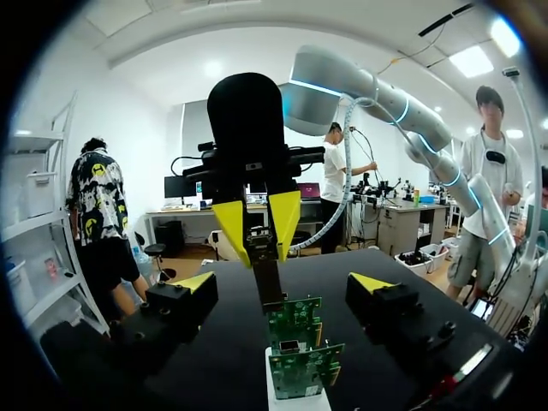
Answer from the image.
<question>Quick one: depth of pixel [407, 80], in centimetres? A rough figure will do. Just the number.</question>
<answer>168</answer>
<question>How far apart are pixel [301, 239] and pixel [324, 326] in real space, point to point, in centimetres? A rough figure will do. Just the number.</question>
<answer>195</answer>
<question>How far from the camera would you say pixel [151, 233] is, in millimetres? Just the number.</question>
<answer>2126</answer>
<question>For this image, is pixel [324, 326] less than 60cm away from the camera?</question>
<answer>Yes</answer>
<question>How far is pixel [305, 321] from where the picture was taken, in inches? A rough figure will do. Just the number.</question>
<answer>8</answer>
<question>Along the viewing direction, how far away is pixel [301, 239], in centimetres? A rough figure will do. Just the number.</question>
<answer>224</answer>
